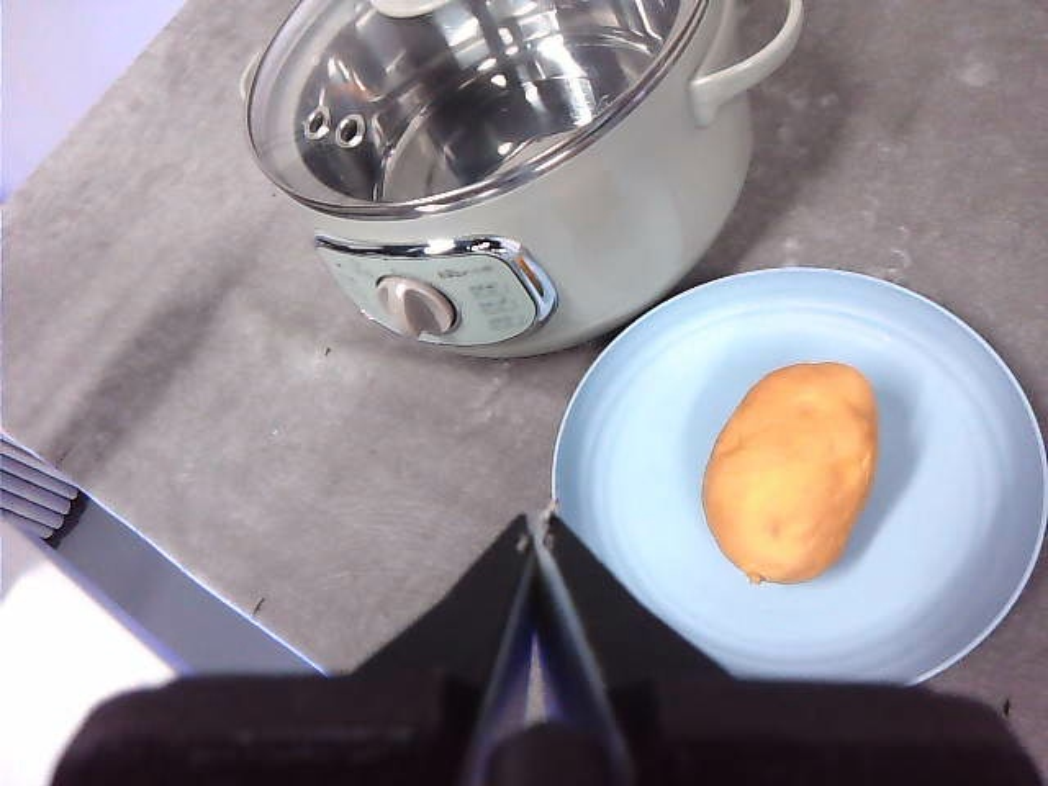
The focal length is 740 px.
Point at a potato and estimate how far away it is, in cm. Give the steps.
Pixel: (793, 470)
Edges: (749, 579), (833, 362)
Size in the image = √((833 - 749)² + (579 - 362)²) = 233 px
Actual size ≈ 9.4 cm
Distance from the camera = focal length × actual size / size in the image = 740 × 9.4 / 233 = 29.9 cm
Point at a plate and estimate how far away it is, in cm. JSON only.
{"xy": [655, 442], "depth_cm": 36.6}
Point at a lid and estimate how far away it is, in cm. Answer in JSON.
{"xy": [475, 90], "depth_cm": 46.7}
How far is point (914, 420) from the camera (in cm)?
33.0
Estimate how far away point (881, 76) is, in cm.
43.5
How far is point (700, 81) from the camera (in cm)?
31.1
